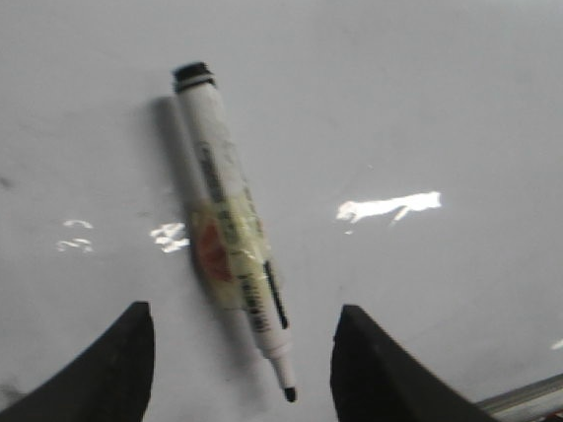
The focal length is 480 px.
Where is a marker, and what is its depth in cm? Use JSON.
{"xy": [242, 238], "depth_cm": 18.5}
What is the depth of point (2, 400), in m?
0.172
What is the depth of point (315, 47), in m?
0.224
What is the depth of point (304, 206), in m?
0.222
